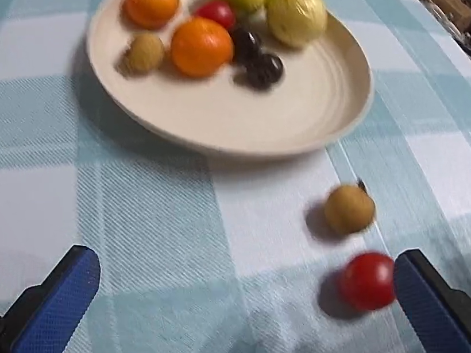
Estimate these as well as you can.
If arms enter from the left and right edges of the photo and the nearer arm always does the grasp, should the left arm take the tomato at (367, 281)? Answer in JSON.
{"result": "no"}
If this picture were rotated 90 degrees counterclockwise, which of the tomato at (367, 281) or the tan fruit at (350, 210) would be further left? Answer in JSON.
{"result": "the tan fruit"}
